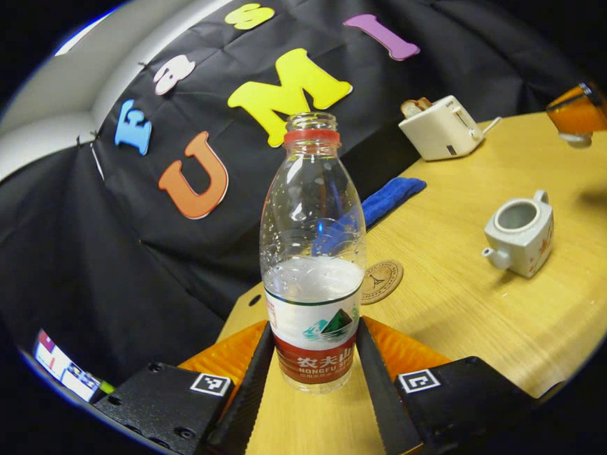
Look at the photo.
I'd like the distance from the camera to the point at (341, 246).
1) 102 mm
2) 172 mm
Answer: 1
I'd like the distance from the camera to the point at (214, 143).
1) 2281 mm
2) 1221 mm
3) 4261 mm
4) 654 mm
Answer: 4
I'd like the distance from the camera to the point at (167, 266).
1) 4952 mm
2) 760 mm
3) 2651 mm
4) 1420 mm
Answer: 2
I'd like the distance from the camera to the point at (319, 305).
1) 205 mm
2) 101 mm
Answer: 2
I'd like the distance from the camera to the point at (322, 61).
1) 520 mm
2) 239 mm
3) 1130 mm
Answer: 1
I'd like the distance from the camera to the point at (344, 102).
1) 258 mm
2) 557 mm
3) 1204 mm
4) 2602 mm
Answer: 2
